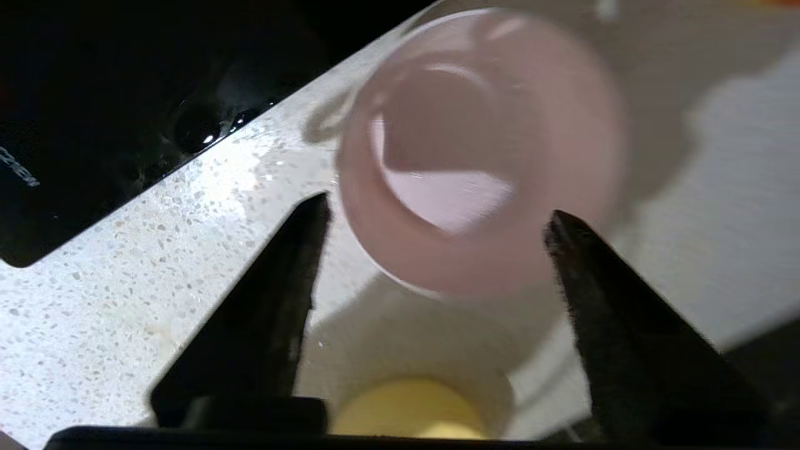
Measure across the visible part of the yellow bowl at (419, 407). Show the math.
Physical size ≈ 9.2 cm
Edge pixels: (343, 405), (478, 409)
Size in the image = √((478 − 343)² + (409 − 405)²) = 135 px
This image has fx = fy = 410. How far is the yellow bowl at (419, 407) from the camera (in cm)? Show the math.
Distance = focal length × physical size ÷ size in the image = 410 × 9.2 ÷ 135 = 27.9 cm
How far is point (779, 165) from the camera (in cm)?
25.7
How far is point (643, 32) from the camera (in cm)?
21.2
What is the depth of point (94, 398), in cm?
24.6
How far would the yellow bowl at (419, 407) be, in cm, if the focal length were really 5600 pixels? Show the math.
Distance = focal length × physical size ÷ size in the image = 5600 × 9.2 ÷ 135 = 381.6 cm
